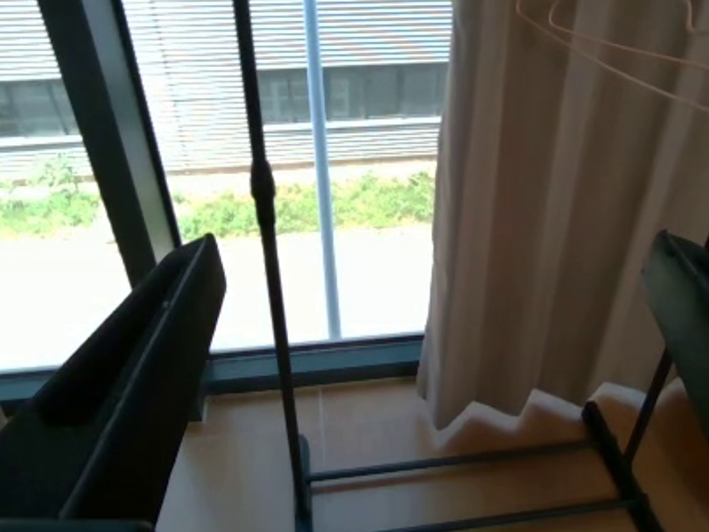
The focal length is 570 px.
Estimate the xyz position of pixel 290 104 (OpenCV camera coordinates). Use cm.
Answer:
(-13.0, -33.5, 121.4)

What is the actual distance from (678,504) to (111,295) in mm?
1474

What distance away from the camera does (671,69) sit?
0.992 metres

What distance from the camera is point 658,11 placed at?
0.934 metres

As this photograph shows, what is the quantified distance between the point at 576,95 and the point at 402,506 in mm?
978

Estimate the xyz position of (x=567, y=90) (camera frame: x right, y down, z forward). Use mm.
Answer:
(377, -310, 998)

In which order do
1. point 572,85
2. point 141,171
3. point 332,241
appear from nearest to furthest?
point 572,85
point 141,171
point 332,241

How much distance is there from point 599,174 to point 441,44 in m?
0.410

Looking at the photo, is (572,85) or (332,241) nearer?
(572,85)

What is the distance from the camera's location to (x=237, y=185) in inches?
52.24

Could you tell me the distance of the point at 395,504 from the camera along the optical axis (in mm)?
1352

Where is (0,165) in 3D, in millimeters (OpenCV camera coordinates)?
(-720, -204, 1230)

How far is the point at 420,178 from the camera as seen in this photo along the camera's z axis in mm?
1346

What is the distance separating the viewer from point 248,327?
1.581 metres

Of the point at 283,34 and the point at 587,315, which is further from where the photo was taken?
the point at 587,315

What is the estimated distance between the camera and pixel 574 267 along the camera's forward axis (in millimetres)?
1282

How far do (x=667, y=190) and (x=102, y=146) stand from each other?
109.8 cm

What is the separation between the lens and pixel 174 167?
129.8 cm

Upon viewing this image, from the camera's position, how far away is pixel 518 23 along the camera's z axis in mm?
938

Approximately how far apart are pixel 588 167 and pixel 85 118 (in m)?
0.934

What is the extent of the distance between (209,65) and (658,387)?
1127mm

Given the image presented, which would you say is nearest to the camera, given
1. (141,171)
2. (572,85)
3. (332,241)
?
(572,85)

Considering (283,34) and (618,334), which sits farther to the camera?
(618,334)
